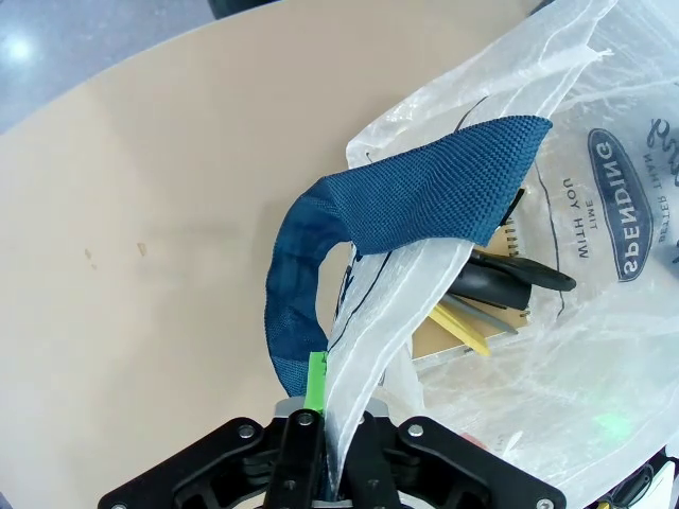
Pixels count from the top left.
From this vantage point, how far off is the point at column 205, row 205?
14.2 inches
Could you tell me how far apart the point at column 338, row 147 and the point at column 307, row 90 really are?
2.7 inches
Say the depth of the point at column 471, row 18.
14.9 inches
Looking at this photo, what's the depth of the point at column 212, row 224?
14.2 inches
Out of the point at column 338, row 147 and the point at column 40, row 22, which one is the farther away?
the point at column 40, row 22
The point at column 40, row 22 is how far from the point at column 133, row 65?
44.7 inches
